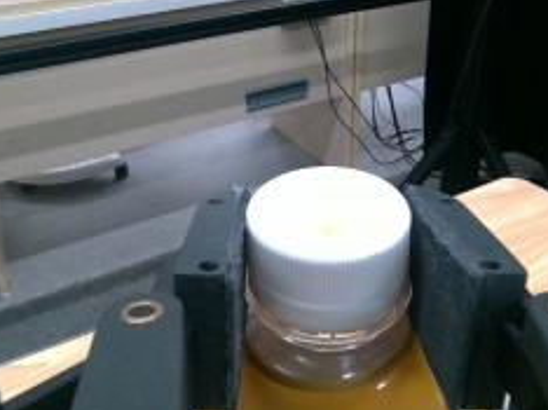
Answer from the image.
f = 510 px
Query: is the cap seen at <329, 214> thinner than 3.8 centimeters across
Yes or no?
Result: yes
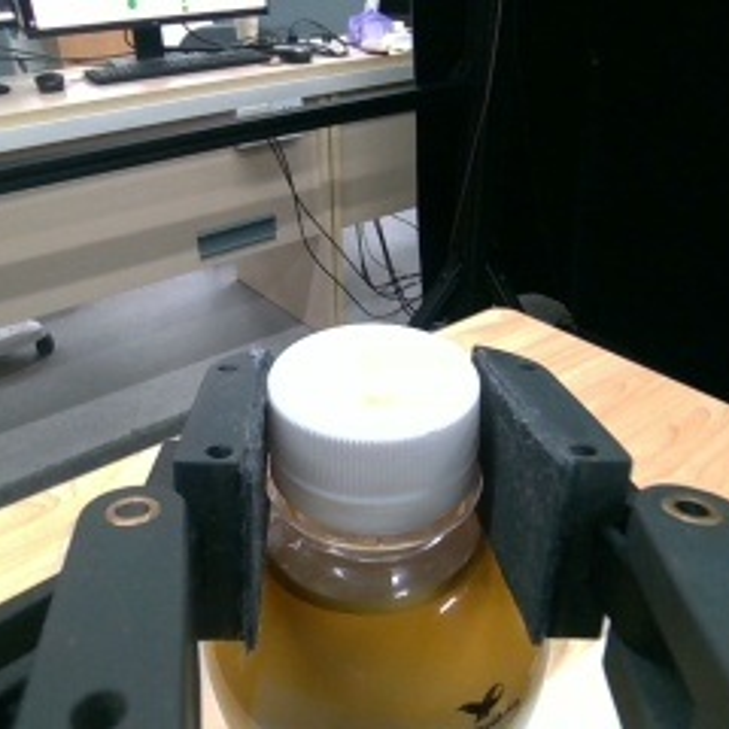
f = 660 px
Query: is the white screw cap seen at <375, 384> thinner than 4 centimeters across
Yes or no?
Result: yes
